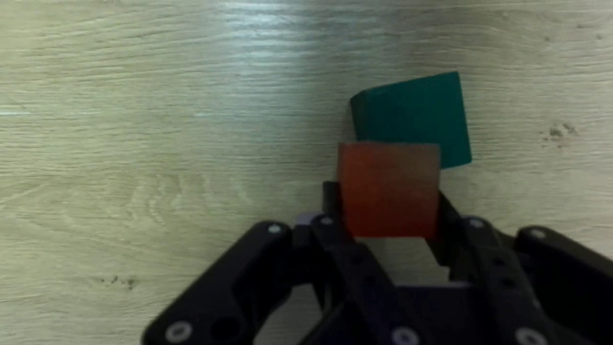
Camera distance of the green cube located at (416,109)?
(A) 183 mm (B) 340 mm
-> A
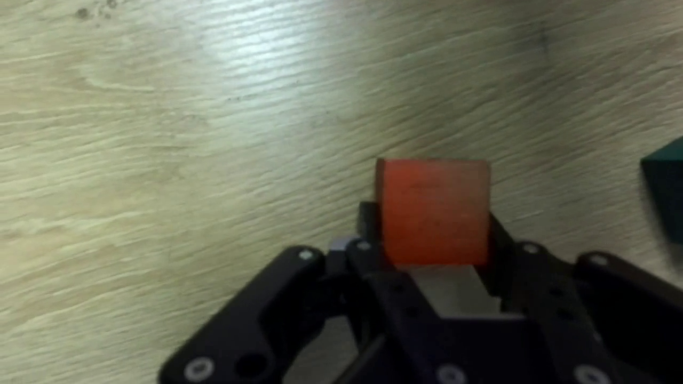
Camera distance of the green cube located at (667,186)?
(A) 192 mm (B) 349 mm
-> A
